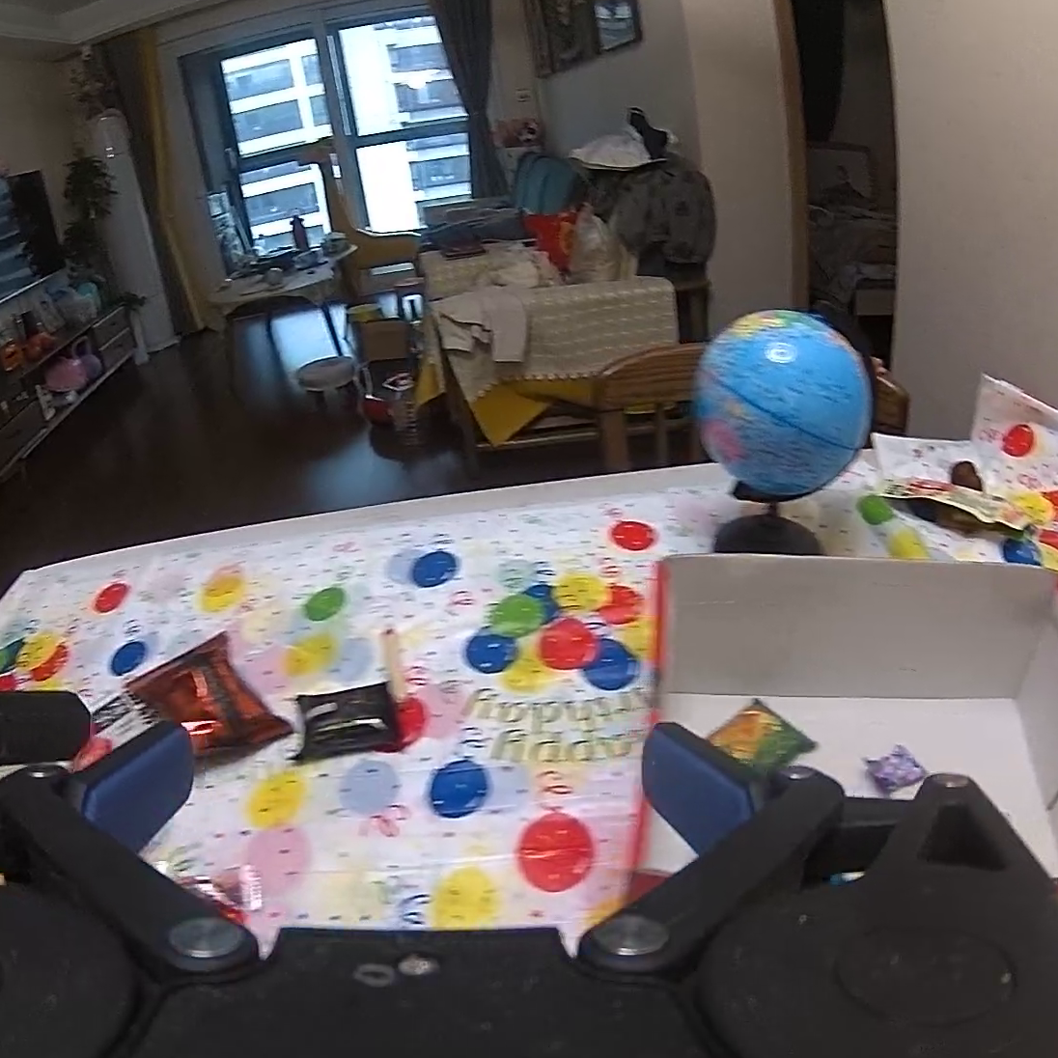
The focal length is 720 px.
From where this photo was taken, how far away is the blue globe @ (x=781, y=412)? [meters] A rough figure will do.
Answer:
0.44m.
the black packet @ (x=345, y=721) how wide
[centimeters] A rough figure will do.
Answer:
4cm.
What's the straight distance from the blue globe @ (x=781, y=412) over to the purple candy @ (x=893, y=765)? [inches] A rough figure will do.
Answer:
10in.
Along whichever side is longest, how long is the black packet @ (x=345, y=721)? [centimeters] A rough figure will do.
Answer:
7cm.
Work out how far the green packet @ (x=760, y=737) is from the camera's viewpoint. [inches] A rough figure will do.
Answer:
16in.
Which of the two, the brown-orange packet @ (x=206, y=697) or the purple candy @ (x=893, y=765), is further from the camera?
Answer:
The brown-orange packet.
